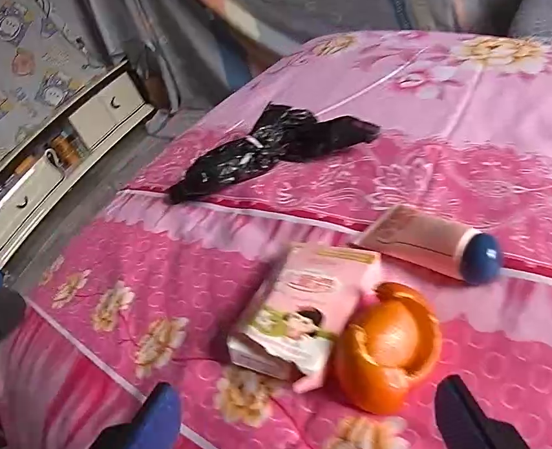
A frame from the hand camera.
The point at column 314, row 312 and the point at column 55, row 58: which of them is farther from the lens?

the point at column 55, row 58

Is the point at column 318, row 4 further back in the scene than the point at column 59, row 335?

yes

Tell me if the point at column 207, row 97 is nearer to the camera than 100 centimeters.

no

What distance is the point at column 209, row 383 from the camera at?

23.4 centimeters

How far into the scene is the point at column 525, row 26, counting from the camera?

75.2 centimeters

